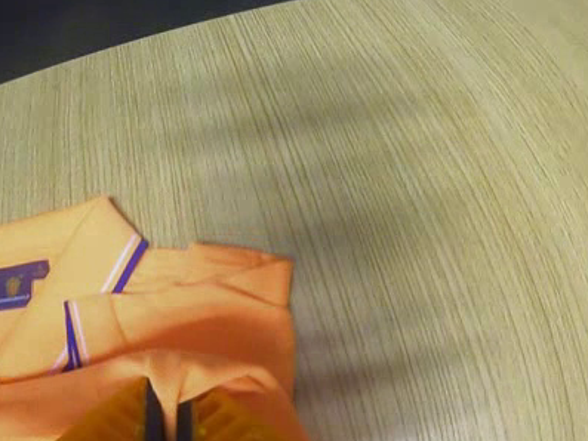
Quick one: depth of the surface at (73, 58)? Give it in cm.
33

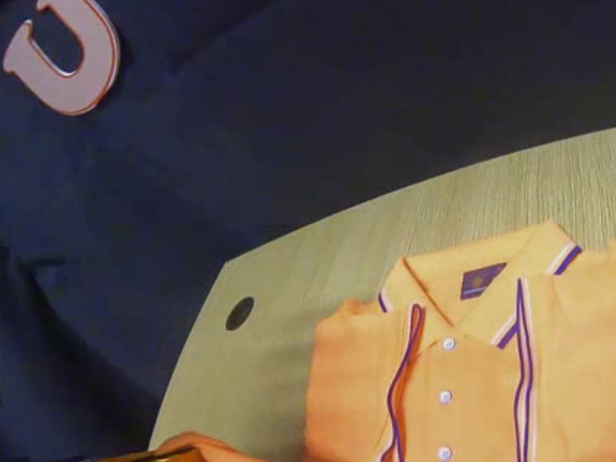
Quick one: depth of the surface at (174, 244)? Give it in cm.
74

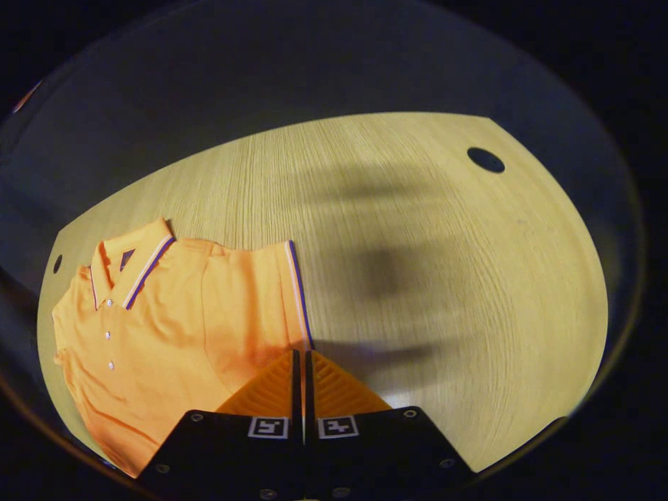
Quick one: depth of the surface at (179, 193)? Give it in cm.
26

